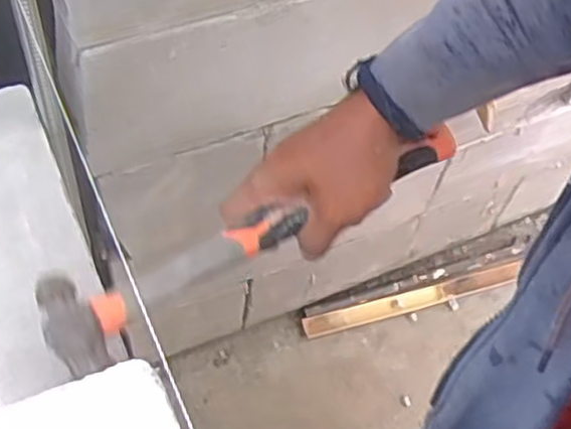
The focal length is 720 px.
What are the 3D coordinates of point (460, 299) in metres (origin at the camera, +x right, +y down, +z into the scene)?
(0.383, 0.186, 1.592)

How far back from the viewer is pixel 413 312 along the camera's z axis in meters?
1.56

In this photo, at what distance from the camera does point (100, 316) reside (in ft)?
1.62

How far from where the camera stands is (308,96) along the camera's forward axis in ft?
3.06

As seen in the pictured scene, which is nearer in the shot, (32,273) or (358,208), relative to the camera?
(358,208)

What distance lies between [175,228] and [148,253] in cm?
5.5

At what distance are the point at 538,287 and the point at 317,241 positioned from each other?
18.8 centimetres

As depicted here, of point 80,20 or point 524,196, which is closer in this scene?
point 80,20

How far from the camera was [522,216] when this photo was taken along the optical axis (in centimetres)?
169.7

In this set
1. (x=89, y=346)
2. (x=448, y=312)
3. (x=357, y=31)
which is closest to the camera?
(x=89, y=346)

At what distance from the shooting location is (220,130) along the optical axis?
0.91m

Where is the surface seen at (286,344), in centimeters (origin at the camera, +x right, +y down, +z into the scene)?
(0.1, 26.5, 146.4)

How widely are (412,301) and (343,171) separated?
113.0cm

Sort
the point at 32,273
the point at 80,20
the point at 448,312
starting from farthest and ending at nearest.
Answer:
the point at 448,312 > the point at 80,20 > the point at 32,273

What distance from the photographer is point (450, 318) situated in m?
1.58

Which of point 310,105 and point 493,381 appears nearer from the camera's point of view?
point 493,381

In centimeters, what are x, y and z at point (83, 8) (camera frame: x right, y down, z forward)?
(-18.9, -19.3, 66.7)

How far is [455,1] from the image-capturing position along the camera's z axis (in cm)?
46.0

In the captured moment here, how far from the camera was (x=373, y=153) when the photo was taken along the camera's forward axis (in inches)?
18.64

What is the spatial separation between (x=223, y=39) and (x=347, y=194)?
0.36 metres

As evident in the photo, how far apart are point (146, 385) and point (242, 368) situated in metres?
1.12

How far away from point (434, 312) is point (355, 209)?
44.71 inches

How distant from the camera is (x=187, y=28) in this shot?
741mm
